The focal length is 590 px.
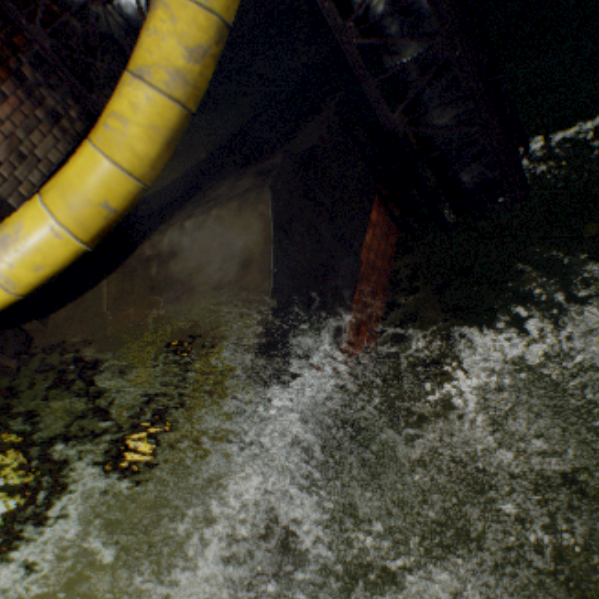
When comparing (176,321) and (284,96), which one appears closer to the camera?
(176,321)

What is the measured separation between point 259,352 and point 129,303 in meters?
1.37

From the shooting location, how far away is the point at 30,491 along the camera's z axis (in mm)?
3575

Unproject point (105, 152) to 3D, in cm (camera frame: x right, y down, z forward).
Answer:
(-107, -79, 346)

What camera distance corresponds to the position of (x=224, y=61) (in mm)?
6701

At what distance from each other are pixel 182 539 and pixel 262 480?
1.64ft

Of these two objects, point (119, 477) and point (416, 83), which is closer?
point (119, 477)

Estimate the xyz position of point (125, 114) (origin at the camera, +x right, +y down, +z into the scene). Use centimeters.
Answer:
(-95, -99, 344)

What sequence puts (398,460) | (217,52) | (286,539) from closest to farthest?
(286,539)
(217,52)
(398,460)

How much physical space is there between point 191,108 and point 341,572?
2.94 meters

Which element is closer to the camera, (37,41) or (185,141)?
(37,41)

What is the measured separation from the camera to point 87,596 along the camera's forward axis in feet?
9.22

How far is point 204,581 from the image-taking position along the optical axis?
265 cm

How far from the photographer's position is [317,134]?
4393mm

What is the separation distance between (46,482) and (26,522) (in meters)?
0.27

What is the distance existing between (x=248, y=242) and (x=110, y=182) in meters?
0.84

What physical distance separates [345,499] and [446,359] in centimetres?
236

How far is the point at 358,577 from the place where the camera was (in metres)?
3.01

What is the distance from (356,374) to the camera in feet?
12.9

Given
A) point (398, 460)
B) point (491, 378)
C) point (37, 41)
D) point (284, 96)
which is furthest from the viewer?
point (491, 378)

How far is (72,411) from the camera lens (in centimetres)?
370

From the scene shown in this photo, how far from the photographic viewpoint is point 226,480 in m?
3.04

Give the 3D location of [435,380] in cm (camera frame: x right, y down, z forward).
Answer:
(120, 73, 508)
